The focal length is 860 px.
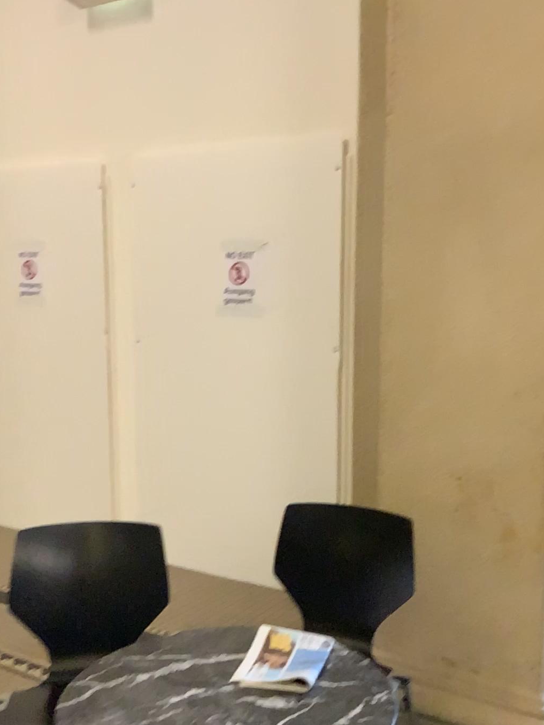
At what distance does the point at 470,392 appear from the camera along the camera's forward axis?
8.35 feet

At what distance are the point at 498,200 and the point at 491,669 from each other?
139 cm

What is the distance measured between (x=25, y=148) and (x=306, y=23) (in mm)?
1820

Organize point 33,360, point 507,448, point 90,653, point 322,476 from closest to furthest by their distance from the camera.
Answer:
point 90,653
point 507,448
point 322,476
point 33,360

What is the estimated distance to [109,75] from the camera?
4.44 m

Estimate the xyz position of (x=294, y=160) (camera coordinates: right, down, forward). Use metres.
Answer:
(0.10, -0.90, 3.89)

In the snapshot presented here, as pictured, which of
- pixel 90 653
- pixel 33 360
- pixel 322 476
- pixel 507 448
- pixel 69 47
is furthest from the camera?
pixel 33 360

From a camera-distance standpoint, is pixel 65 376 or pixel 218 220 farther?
pixel 65 376

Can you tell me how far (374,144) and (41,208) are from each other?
2.64 m

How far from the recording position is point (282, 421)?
4.01 metres

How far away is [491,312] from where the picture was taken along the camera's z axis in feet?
8.18

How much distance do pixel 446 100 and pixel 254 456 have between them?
2.09m

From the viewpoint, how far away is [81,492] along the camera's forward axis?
4.77m

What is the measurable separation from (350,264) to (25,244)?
223 centimetres

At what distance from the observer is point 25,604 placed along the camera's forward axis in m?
2.35

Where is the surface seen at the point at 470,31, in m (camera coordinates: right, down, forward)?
(0.55, -0.92, 2.46)

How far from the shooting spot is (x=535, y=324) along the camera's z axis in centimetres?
242

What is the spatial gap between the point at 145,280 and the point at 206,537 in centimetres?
134

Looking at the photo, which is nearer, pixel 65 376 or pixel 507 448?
pixel 507 448

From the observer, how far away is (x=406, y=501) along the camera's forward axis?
2694 millimetres

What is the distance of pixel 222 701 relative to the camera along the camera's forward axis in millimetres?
1593

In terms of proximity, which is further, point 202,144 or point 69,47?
point 69,47

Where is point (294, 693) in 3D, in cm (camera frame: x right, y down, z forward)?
(4, 64, 163)
